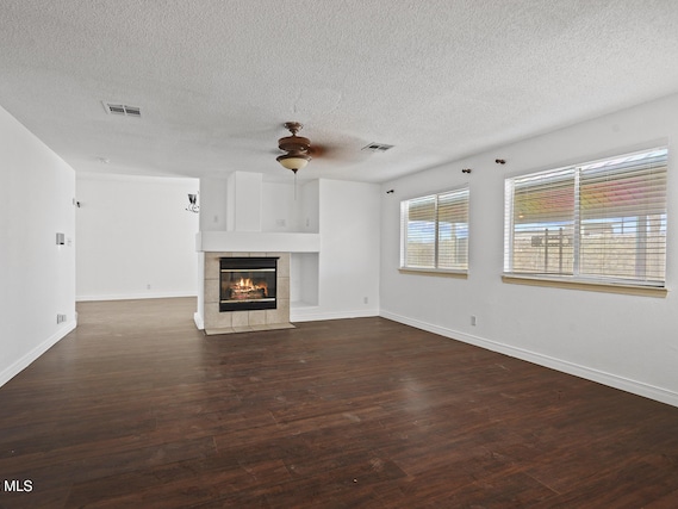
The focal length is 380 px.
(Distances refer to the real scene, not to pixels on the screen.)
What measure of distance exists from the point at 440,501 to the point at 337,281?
506cm

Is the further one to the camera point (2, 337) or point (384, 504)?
point (2, 337)

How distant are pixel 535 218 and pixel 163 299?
8403 millimetres

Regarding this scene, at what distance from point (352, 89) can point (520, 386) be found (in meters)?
2.98

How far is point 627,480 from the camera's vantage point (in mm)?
2046

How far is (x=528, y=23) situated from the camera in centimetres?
214

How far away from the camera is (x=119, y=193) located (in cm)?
922

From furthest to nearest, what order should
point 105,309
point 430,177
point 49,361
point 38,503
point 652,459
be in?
point 105,309, point 430,177, point 49,361, point 652,459, point 38,503

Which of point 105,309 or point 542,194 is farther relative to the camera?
point 105,309

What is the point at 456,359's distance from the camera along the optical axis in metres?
4.31

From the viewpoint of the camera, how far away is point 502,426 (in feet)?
8.72

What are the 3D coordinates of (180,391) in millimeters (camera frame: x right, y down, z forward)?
(-1373, 1187, 3239)

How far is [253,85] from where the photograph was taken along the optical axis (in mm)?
2903

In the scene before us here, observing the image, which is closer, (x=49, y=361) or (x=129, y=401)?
(x=129, y=401)

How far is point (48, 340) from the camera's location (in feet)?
14.8

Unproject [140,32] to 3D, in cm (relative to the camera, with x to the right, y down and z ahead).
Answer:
(-117, -130, 219)

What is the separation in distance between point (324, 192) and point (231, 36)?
14.6 ft

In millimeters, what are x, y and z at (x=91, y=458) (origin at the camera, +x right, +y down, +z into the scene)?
(-1433, 1178, 2152)

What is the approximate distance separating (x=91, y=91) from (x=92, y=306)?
21.1 ft

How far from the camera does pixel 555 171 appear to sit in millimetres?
4041

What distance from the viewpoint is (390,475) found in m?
2.05

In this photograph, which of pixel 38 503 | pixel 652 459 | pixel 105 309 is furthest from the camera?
pixel 105 309

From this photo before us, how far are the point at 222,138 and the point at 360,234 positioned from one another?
133 inches
